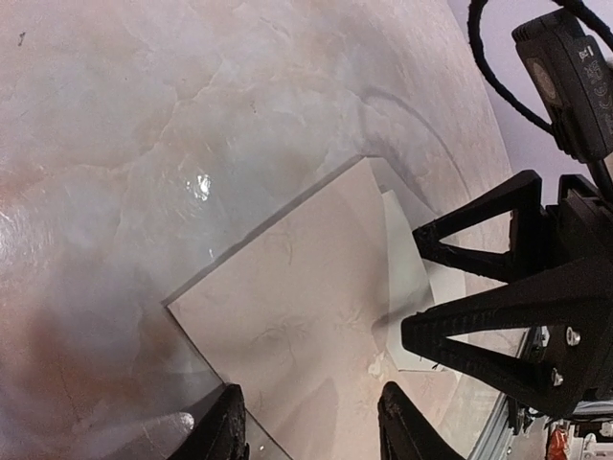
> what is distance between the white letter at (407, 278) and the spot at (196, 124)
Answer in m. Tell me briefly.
Looks like 0.129 m.
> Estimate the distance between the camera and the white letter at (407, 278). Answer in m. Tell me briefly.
Estimated at 0.174 m.
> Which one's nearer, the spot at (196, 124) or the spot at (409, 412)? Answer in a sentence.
It's the spot at (409, 412).
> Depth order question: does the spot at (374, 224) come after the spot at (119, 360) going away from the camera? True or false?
true
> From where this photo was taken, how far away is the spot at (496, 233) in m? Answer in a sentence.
It's 0.318 m away.
